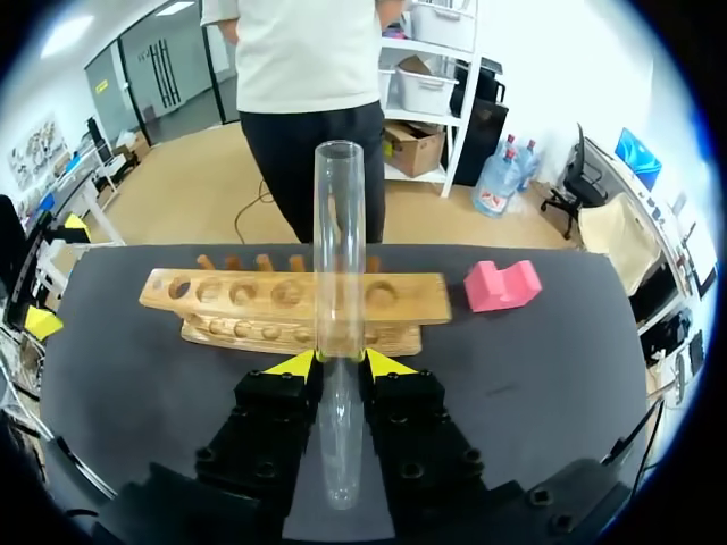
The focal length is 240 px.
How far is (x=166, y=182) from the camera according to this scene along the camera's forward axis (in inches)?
70.01

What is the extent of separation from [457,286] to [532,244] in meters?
1.513

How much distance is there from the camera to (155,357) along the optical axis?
0.190 metres

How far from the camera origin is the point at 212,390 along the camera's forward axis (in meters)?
0.180

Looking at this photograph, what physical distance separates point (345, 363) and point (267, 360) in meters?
0.138

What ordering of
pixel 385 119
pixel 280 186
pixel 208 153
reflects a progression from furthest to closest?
pixel 208 153
pixel 385 119
pixel 280 186

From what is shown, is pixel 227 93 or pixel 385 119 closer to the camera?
pixel 385 119

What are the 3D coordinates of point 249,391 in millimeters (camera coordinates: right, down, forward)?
(-33, 43, 68)

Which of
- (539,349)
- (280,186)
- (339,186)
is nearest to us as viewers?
(339,186)

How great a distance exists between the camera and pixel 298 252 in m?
0.277

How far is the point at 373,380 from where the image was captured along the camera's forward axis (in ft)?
0.262

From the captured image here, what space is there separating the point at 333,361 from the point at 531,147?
2.140 metres

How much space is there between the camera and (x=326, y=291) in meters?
0.101

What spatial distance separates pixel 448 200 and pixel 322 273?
1614mm

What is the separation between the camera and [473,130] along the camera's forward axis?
1225 mm

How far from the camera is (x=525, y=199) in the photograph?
1564 millimetres

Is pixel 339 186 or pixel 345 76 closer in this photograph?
pixel 339 186

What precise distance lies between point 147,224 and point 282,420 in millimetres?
2174

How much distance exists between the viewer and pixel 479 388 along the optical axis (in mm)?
182

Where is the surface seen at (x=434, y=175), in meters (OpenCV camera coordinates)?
(0.563, -0.584, 1.426)

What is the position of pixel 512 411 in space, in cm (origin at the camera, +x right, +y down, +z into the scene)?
(16.3, 14.6, 16.2)

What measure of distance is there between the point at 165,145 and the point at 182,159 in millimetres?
1024

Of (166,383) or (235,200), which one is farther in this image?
(235,200)
